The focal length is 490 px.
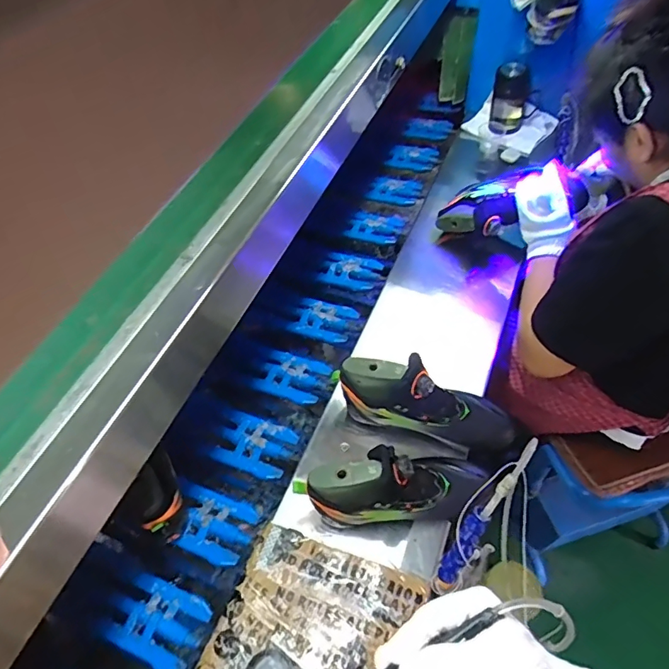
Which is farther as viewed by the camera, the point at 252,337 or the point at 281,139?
the point at 252,337

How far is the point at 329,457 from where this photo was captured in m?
0.784

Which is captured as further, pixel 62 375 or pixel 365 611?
pixel 365 611

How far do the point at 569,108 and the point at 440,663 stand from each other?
3.997ft

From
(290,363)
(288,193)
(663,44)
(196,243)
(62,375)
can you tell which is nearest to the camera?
(62,375)

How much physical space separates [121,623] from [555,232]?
95.0 cm

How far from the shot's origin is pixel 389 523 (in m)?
0.692

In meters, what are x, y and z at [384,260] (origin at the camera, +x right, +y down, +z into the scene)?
(0.135, -0.199, 1.331)

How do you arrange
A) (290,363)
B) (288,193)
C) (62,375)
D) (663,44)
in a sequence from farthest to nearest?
(288,193) → (290,363) → (663,44) → (62,375)

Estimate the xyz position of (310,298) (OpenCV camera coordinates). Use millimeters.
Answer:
(-49, -76, 1031)

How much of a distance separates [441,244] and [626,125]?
442 mm

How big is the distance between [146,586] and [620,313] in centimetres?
83.9

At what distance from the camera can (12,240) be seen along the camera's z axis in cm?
57.4

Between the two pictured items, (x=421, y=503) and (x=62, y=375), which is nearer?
(x=62, y=375)

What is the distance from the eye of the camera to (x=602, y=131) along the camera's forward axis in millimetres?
737

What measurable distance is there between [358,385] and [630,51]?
612 millimetres

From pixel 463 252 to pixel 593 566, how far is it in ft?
2.873

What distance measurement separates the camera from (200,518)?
75.3 centimetres

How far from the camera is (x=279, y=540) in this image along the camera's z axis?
0.694 metres

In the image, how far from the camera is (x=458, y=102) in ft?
4.597

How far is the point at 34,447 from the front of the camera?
0.397m

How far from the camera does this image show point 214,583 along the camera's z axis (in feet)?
2.895

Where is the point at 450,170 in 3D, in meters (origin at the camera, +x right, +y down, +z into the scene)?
(0.341, -0.481, 1.448)
